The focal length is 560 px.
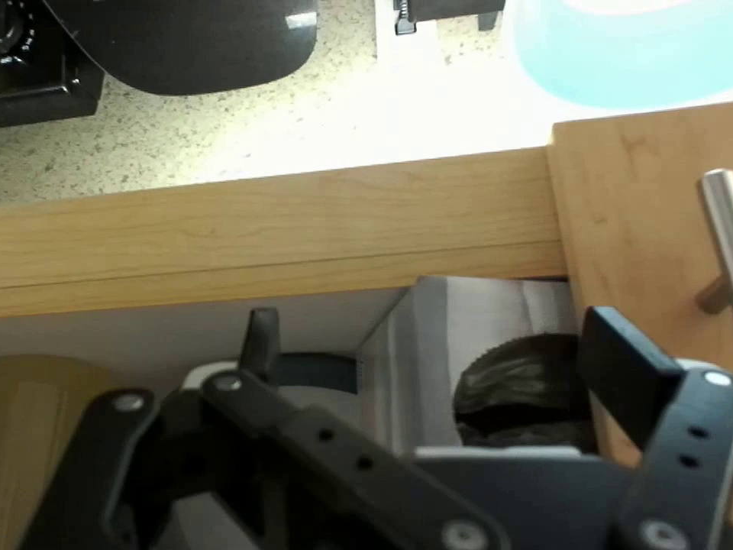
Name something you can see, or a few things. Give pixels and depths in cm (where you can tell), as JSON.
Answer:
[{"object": "box", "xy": [409, 344]}, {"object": "open cabinet", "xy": [203, 230], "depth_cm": 27.5}]

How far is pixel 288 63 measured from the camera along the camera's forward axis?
24.02 inches

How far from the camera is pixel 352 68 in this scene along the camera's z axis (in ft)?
2.222

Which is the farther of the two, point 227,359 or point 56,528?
point 227,359

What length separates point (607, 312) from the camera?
158 millimetres

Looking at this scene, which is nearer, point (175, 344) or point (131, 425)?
point (131, 425)

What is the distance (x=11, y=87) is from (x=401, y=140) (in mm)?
425

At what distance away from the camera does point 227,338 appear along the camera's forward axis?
317mm

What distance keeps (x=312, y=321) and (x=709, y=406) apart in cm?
20.6

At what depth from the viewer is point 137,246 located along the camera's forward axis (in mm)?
277

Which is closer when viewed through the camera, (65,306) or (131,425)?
(131,425)

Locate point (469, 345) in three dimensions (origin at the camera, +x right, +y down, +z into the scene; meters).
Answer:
(0.042, 0.029, 0.237)

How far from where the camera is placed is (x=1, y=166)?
2.256 feet

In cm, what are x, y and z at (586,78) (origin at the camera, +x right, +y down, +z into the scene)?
(20.1, -18.0, 52.9)

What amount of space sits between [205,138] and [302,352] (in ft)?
1.346

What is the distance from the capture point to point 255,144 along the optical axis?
0.657m

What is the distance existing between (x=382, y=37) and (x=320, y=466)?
26.85 inches

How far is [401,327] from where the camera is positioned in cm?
26.5
